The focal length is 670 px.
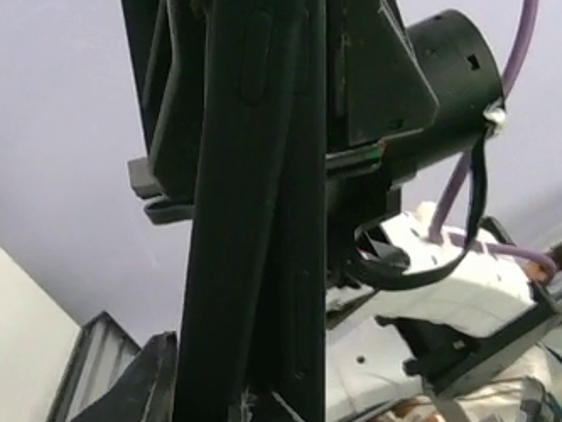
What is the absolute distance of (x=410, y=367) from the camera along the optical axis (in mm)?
516

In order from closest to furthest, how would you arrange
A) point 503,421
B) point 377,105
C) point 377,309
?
point 377,105 → point 377,309 → point 503,421

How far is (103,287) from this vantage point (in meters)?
0.825

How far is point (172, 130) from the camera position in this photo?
14.6cm

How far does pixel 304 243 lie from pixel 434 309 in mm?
332

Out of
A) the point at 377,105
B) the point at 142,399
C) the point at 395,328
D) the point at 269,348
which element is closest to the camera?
the point at 142,399

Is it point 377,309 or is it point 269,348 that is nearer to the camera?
point 269,348

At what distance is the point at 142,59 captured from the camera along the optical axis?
0.598ft

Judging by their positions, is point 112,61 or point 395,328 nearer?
point 395,328

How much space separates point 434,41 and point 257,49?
0.596 feet

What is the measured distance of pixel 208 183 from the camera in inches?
4.14

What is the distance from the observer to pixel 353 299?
33.8 cm

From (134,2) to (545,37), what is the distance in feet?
2.358

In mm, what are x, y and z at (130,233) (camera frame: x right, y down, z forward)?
(-184, 28, 803)

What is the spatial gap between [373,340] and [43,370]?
350mm

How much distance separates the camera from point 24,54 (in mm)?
710

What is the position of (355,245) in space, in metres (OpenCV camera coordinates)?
(0.033, 0.016, 0.306)

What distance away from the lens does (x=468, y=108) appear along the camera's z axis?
268 mm

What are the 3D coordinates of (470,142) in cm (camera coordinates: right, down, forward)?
(7.6, -2.7, 28.1)

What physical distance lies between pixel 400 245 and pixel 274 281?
246 millimetres

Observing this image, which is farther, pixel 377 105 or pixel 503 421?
pixel 503 421

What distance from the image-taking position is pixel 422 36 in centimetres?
27.0

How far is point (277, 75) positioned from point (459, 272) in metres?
0.326
